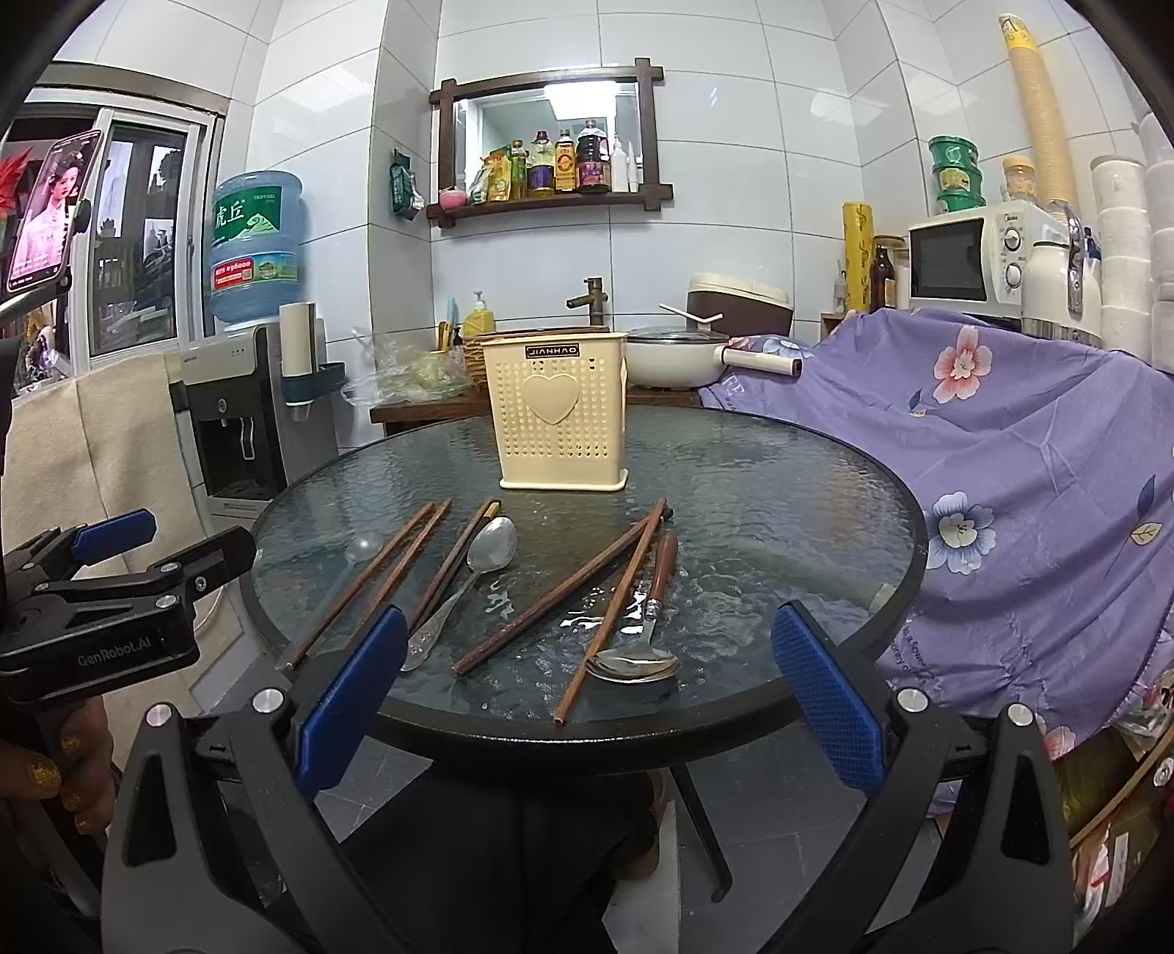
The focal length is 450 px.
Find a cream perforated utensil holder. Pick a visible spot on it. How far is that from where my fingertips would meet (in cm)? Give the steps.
Where the fingertips would meet: pixel (590, 598), depth ≈ 12.9 cm
Cream perforated utensil holder: pixel (556, 389), depth ≈ 43.3 cm
Forward = object depth - fingertip depth = 43.3 - 12.9 = 30.4 cm
Right of the fingertips ≈ -3.0 cm
Down from the fingertips ≈ -11.8 cm
Straight-line distance = sqrt(forward^2 + right^2 + down^2) = sqrt(30.4^2 + (-3.0)^2 + (-11.8)^2) = 32.7 cm
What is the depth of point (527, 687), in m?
0.21
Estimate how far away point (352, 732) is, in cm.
7.1
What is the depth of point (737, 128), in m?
1.10
